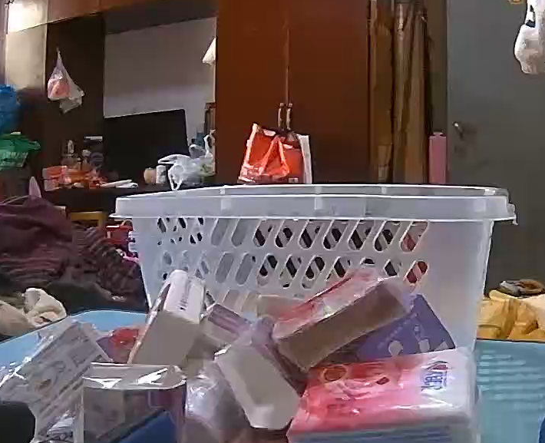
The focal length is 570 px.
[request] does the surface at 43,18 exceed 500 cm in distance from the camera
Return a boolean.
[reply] False
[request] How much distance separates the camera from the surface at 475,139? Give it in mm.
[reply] It's 2657 mm away.
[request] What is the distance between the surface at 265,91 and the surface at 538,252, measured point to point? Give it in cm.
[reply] About 153.5 cm, straight-line.
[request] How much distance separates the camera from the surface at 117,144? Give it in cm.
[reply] Approximately 332.1 cm.
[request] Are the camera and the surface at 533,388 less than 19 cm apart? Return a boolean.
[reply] False
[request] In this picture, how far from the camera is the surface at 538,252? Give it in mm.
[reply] Depth: 2577 mm.
